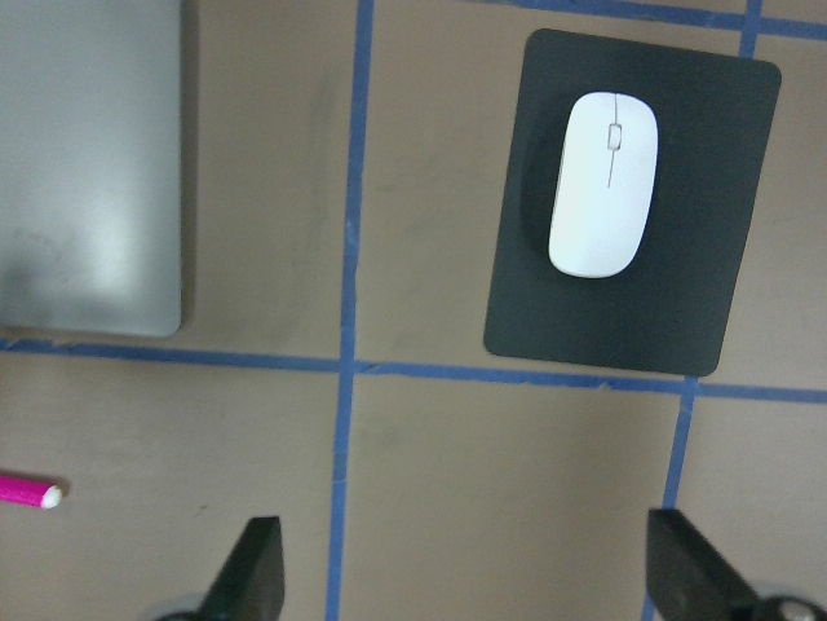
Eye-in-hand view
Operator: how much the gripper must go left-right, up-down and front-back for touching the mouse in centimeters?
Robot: Right by 10.4 cm, up by 13.3 cm, forward by 21.6 cm
